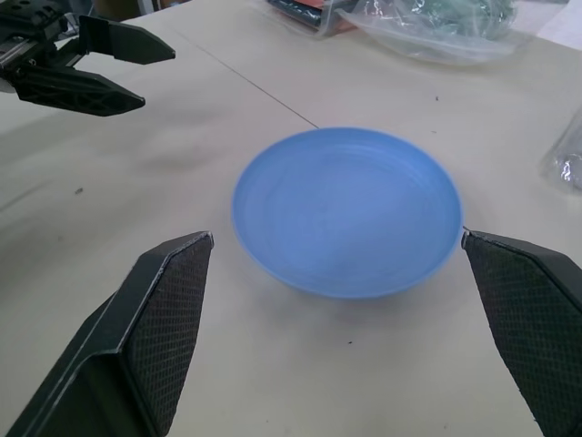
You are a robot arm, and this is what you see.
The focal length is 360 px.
Question: i need the depth for the point at (275, 409)
Roughly is fine. Say it as you would aloud.
Answer: twenty-two centimetres

Question: How much is the distance from the point at (291, 228) to the point at (380, 66)? Roughly is fine. Say it as you would aloud.
Answer: thirty-four centimetres

Question: distance from camera to the point at (405, 221)? Roughly is fine. Say it as you would aloud.
Answer: thirty-one centimetres

Question: the point at (380, 66) or the point at (291, 228) nearer to camera
Answer: the point at (291, 228)

